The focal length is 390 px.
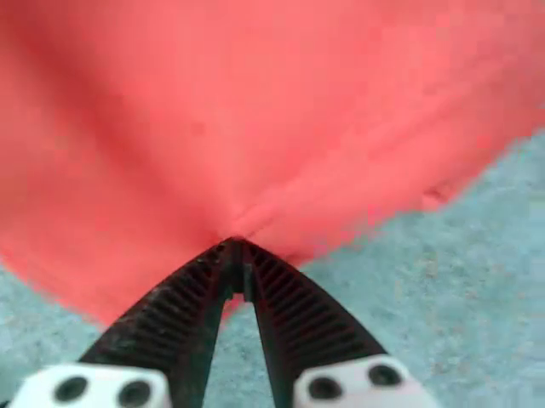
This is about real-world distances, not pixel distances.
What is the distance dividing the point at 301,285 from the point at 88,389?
5.6cm

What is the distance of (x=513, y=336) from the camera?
0.507 ft

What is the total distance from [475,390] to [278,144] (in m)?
0.141

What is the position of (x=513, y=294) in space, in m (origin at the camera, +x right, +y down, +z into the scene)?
(0.092, 0.036, 0.145)

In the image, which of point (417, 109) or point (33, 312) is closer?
point (417, 109)

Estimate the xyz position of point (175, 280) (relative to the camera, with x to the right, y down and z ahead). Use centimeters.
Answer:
(-2.5, 2.3, 10.6)

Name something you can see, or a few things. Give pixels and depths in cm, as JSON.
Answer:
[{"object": "red shirt", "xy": [281, 127], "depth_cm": 11.9}]

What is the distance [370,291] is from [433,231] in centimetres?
3.2

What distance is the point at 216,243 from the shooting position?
133 mm

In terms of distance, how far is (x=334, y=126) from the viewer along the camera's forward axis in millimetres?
118

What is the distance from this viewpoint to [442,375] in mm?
164

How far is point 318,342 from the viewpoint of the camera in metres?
0.087

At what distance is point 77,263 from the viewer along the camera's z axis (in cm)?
13.6

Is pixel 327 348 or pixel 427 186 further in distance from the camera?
pixel 427 186

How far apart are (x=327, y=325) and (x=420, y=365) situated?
9.3 centimetres

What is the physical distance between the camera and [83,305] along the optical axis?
0.462 feet

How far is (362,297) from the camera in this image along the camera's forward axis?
146mm

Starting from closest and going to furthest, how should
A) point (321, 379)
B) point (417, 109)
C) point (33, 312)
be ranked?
point (321, 379), point (417, 109), point (33, 312)
